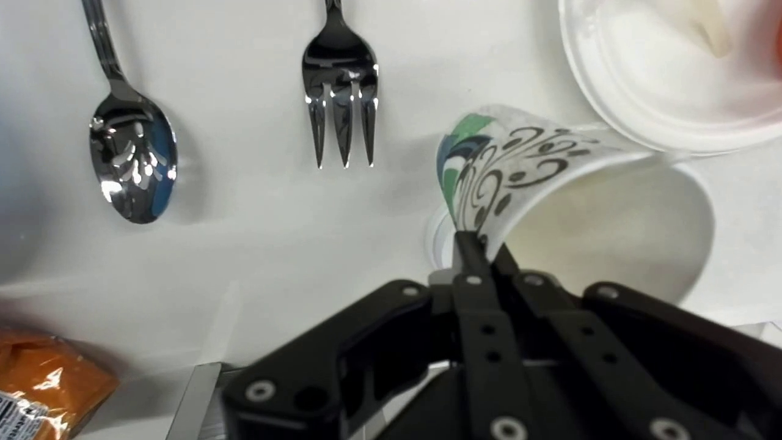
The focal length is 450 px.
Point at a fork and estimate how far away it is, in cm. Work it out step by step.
Location: (340, 63)
Edges: (303, 84), (377, 83)
Size in the image = sqrt((377 - 303)^2 + (84 - 83)^2) = 74 px
Physical size ≈ 4.1 cm
Depth = focal length * physical size / size in the image = 450 * 4.1 / 74 = 24.9 cm
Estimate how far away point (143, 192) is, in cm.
25.7
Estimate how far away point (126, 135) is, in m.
0.250
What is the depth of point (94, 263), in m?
0.308
